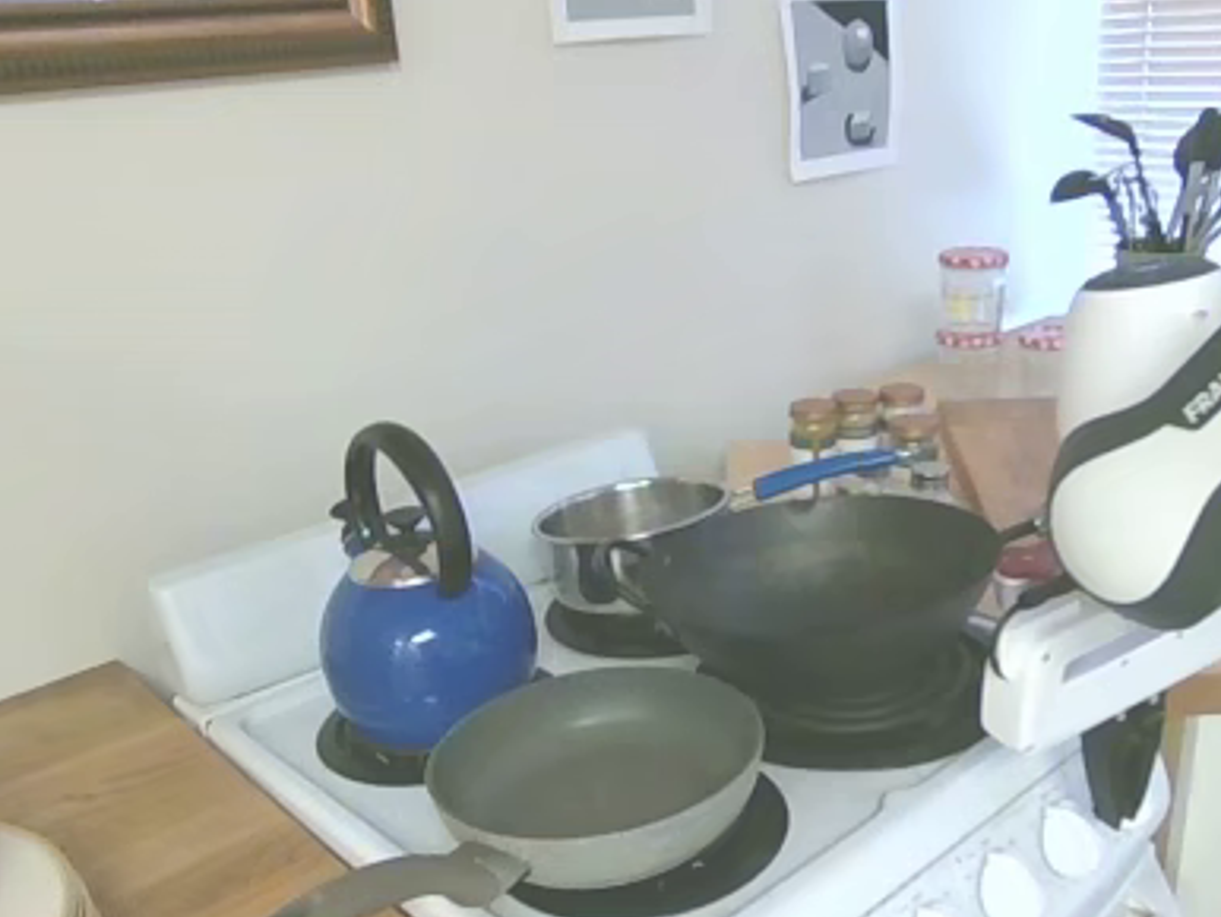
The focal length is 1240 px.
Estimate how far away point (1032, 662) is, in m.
0.662
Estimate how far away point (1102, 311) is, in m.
0.617
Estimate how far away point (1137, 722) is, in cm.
73.6
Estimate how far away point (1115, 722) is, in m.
0.726
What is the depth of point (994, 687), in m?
0.685
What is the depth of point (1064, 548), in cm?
55.9
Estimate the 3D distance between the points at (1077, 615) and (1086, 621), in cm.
0.6
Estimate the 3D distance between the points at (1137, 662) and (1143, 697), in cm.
3.7
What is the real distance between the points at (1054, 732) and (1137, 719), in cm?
7.9
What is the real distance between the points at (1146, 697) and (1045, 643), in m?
0.115
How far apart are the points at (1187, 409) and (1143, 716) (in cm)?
29.9
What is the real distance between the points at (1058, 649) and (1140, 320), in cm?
17.8
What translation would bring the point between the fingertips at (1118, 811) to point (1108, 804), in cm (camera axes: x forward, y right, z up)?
-0.9, -0.9, 0.6
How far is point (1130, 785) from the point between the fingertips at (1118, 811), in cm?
3.0
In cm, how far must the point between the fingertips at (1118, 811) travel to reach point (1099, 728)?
7.5
